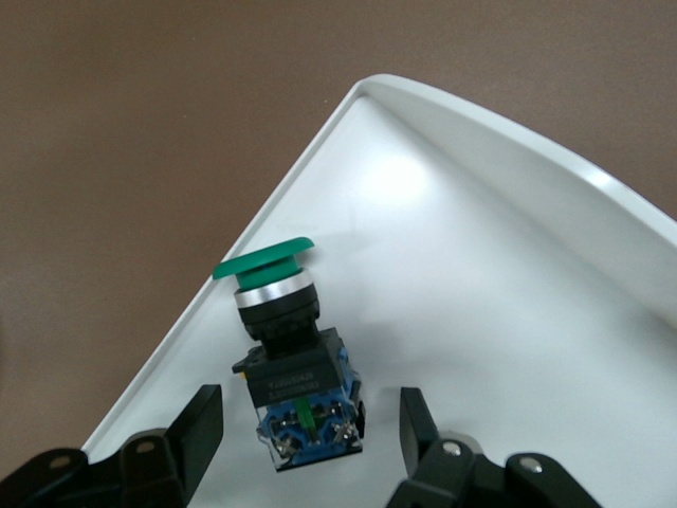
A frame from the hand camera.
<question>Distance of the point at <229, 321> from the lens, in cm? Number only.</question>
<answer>19.7</answer>
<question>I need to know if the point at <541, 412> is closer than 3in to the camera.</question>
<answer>No.</answer>
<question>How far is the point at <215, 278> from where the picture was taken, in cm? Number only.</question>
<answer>14.7</answer>
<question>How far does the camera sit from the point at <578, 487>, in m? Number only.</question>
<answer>0.095</answer>
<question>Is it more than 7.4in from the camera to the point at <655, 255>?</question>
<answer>No.</answer>
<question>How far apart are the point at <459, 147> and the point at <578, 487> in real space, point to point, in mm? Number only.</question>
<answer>109</answer>
